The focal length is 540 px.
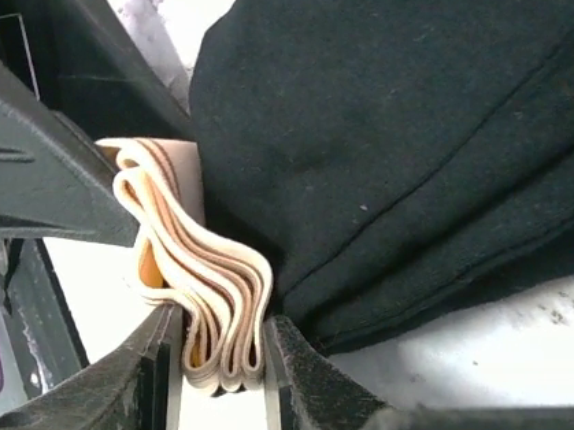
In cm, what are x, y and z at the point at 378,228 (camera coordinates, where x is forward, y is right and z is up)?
(11.4, 1.9, -0.3)

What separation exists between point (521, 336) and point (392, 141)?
45 millimetres

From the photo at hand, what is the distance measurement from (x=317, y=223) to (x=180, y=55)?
10.2 centimetres

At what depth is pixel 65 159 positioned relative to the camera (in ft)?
0.44

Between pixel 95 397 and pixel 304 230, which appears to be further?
pixel 304 230

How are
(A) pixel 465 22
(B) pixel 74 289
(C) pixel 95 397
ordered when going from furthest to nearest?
(B) pixel 74 289 → (A) pixel 465 22 → (C) pixel 95 397

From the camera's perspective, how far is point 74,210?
0.463 ft

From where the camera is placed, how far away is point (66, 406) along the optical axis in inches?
2.91

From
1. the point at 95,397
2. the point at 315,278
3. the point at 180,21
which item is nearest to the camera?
the point at 95,397

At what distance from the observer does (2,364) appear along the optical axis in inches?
17.99

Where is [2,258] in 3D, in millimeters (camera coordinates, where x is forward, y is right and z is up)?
(394, -219, -33)

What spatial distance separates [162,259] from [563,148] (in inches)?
3.56

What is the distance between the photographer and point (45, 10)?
6.66 inches

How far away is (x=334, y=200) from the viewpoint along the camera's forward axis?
121 millimetres

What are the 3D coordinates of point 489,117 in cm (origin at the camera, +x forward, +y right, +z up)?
(9.8, 3.5, 1.7)

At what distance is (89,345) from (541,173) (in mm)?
259

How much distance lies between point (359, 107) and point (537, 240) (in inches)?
1.72

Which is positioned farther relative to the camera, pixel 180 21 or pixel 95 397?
pixel 180 21

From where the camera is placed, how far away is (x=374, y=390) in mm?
134

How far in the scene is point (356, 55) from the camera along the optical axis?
0.12 metres

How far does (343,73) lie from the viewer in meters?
0.12

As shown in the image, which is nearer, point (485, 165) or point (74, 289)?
point (485, 165)
